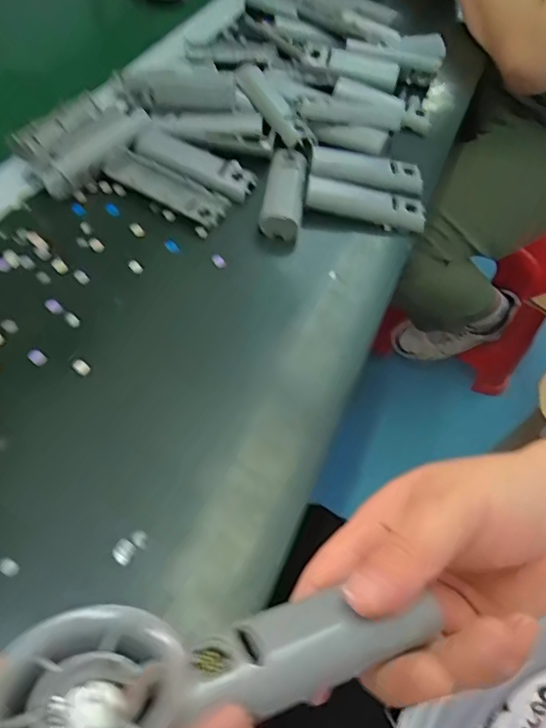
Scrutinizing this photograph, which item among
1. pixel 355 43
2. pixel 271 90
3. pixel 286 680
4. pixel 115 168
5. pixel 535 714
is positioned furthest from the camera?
pixel 355 43

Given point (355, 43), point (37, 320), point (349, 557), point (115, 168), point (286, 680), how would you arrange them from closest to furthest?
point (286, 680), point (349, 557), point (37, 320), point (115, 168), point (355, 43)

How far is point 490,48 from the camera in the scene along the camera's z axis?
76.9cm

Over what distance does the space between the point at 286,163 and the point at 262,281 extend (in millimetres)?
127

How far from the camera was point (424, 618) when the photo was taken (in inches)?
7.87

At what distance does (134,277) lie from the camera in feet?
1.28

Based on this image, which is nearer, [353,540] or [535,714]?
[353,540]

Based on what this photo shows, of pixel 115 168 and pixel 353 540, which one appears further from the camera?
pixel 115 168

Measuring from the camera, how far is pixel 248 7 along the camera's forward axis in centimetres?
67.6

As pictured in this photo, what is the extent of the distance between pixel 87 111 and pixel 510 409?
4.019 ft

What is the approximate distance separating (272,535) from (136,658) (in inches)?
5.07

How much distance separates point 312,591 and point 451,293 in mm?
810

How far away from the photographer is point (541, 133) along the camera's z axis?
0.83 m

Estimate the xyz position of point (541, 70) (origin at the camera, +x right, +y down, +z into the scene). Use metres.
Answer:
(0.375, -0.409, 0.732)

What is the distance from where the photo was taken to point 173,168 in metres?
0.45

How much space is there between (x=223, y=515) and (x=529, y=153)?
2.677 ft

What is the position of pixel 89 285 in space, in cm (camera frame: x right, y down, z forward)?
(-13.4, -5.7, 38.3)

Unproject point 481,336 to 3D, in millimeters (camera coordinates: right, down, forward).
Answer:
(454, -60, 1146)

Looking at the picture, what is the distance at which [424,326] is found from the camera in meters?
1.07

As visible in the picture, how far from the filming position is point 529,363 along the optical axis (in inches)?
52.57

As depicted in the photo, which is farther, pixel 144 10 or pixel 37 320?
pixel 144 10

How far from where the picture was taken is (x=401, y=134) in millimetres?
542

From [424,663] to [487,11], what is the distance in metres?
0.81
